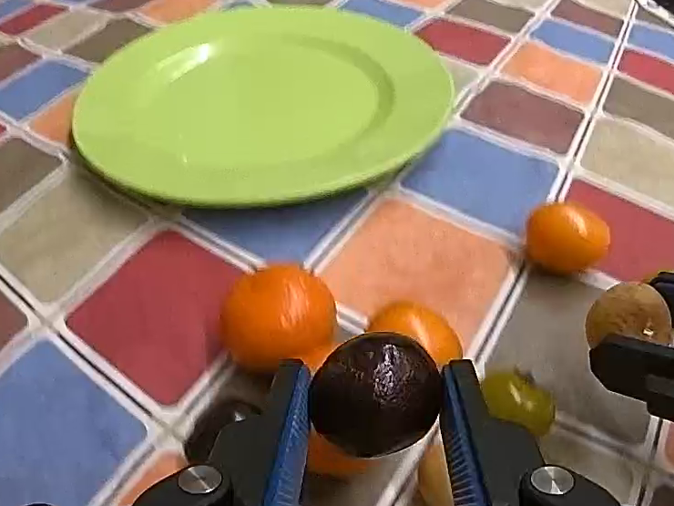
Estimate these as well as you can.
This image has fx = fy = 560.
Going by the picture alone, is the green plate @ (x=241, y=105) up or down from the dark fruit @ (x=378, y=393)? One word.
up
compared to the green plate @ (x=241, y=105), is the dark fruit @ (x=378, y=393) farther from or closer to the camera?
closer
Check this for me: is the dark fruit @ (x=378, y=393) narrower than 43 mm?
yep
